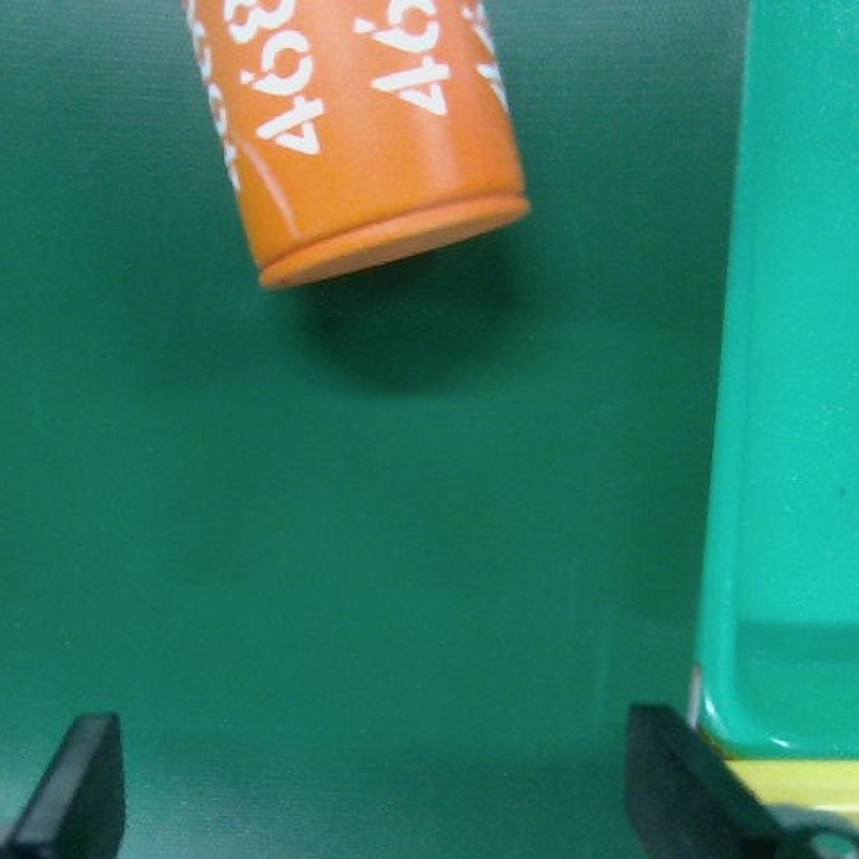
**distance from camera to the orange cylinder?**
12.5 cm

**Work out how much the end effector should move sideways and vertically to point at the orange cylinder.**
0.4 cm left; 10.9 cm up

